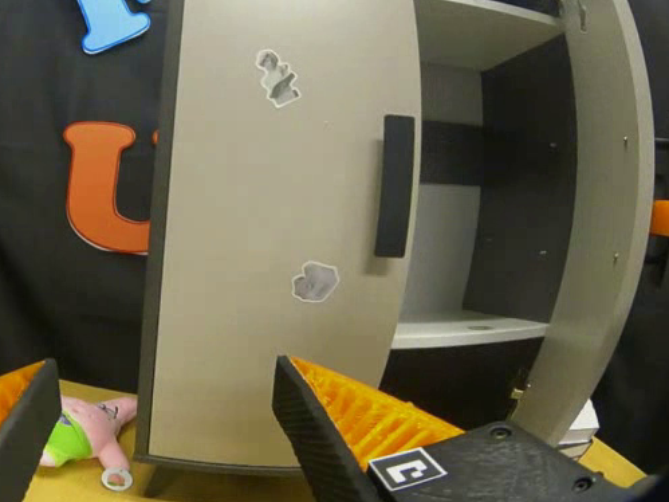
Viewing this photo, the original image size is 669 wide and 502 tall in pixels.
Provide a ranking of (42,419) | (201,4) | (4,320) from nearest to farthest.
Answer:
(42,419) → (201,4) → (4,320)

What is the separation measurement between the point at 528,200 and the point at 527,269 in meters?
0.113

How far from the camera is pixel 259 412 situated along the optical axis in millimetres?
446

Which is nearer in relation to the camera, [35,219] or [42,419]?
[42,419]

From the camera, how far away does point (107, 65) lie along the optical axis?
72.3cm

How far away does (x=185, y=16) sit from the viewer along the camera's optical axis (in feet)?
1.119

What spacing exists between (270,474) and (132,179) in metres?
0.674

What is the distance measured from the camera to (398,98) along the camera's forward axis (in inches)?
15.94

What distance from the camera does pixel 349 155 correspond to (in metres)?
0.405

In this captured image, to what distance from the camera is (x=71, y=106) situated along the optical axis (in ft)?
2.350

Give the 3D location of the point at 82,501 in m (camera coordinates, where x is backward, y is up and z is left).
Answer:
(-0.450, -0.440, 0.304)

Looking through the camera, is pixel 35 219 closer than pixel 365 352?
No

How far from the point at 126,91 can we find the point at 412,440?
889 mm

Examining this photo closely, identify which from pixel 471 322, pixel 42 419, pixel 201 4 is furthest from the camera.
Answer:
pixel 471 322

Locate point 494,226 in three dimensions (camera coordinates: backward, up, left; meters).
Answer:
(-0.728, 0.037, -0.287)

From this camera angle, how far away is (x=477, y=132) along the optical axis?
751 mm

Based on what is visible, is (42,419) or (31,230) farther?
(31,230)

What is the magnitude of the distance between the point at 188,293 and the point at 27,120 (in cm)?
65.5

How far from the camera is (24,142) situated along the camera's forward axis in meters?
0.683

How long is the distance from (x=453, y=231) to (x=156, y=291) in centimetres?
56.3

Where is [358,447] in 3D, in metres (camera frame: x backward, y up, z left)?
(-0.101, -0.057, -0.011)

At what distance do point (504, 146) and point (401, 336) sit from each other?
399 mm

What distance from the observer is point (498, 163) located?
0.707 metres
